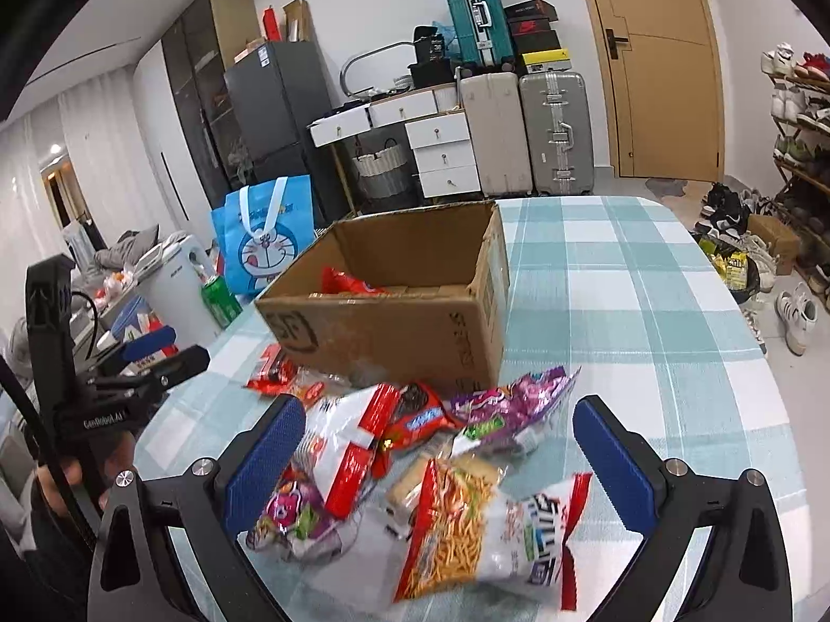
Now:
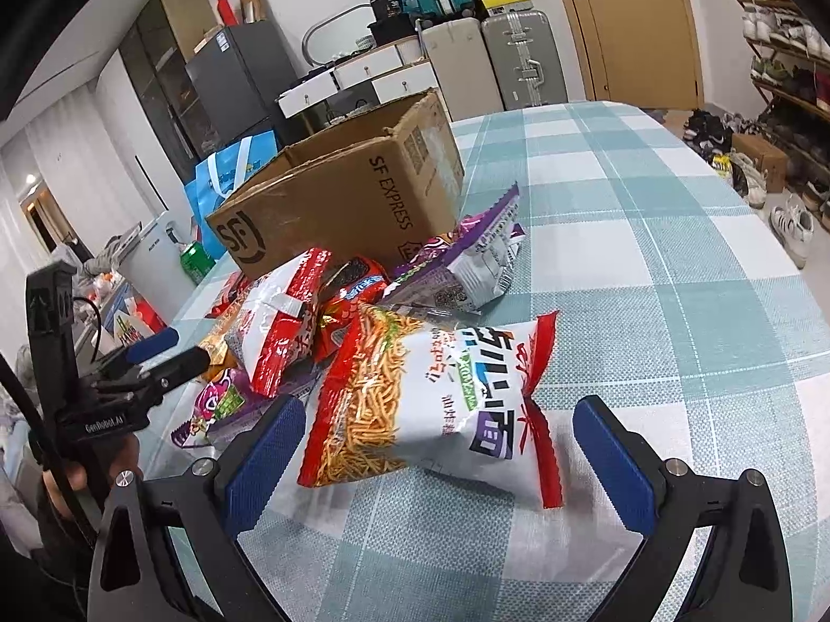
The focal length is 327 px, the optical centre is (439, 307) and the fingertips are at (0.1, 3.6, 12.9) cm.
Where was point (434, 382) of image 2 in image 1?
[506, 543]
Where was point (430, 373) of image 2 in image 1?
[504, 536]
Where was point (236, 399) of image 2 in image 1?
[311, 517]
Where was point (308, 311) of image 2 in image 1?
[375, 440]
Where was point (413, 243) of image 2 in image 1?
[470, 378]
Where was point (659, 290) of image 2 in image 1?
[669, 443]
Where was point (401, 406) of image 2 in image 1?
[481, 557]
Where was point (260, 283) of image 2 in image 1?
[330, 408]
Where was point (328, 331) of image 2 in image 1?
[388, 453]
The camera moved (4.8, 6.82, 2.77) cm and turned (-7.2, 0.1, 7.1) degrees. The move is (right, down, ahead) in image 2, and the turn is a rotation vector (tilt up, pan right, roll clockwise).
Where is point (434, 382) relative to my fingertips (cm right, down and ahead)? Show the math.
Same point in image 1: (506, 543)
Lens distortion: too large to triangulate
Depth by eye ≈ 11.3 cm
Right of the camera = (x - centre x) * depth / focal length = (434 - 439) * 11.3 / 327 = -0.2 cm
Down from the camera = (y - centre y) * depth / focal length = (382 - 307) * 11.3 / 327 = 2.6 cm
Offset = (right, down, depth) - fingertips = (-0.2, 2.6, 11.3) - (0.1, 3.6, 12.9) = (-0.3, -1.0, -1.6) cm
If I closed now, would that point be between the fingertips? maybe
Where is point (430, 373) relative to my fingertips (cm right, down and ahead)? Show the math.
Same point in image 1: (504, 536)
Lens distortion: too large to triangulate
Depth by eye ≈ 11.5 cm
Right of the camera = (x - centre x) * depth / focal length = (430 - 439) * 11.5 / 327 = -0.3 cm
Down from the camera = (y - centre y) * depth / focal length = (373 - 307) * 11.5 / 327 = 2.3 cm
Offset = (right, down, depth) - fingertips = (-0.3, 2.3, 11.5) - (0.1, 3.6, 12.9) = (-0.4, -1.3, -1.4) cm
If I closed now, would that point be between the fingertips? maybe
